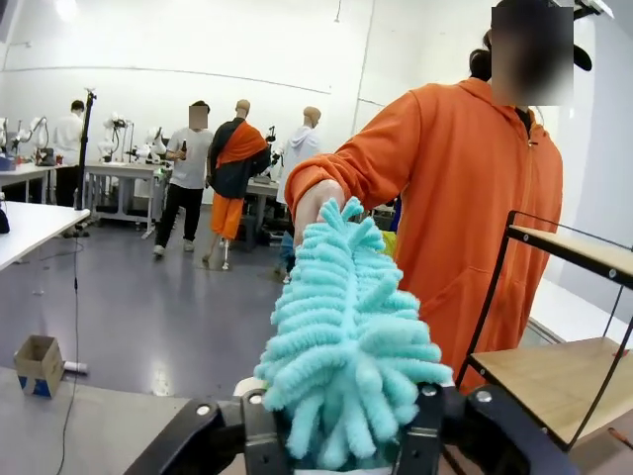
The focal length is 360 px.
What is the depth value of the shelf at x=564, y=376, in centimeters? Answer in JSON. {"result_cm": 39.4}
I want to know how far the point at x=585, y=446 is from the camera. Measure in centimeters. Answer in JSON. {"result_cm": 45.0}
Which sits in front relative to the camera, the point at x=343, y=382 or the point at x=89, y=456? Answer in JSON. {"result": "point at x=343, y=382"}
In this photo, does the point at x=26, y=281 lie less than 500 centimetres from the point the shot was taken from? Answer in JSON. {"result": true}
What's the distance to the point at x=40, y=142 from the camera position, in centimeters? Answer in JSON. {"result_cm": 414.3}
